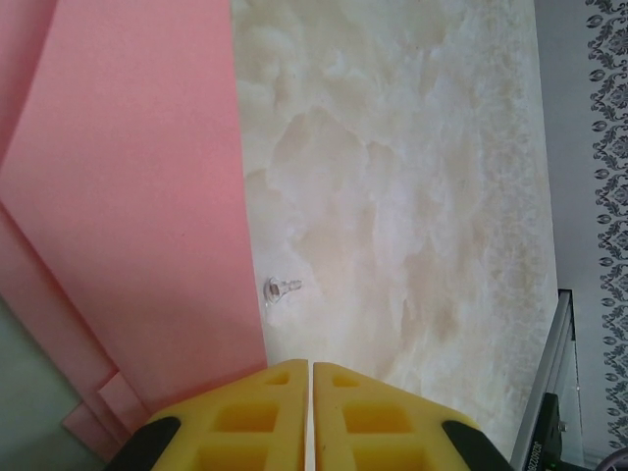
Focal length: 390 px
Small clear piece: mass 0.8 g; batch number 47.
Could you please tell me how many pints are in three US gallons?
There are 24 US pints in three US gallons.
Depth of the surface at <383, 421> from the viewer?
I'd say 73 millimetres.
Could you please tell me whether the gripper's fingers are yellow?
Yes, they are.
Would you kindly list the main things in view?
Yellow gripper fingers, a pink panel, a small clear plastic piece, a cream marbled surface and a patterned strip
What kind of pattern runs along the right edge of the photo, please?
Dark ornate floral motifs
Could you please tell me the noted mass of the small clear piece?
0.8 g
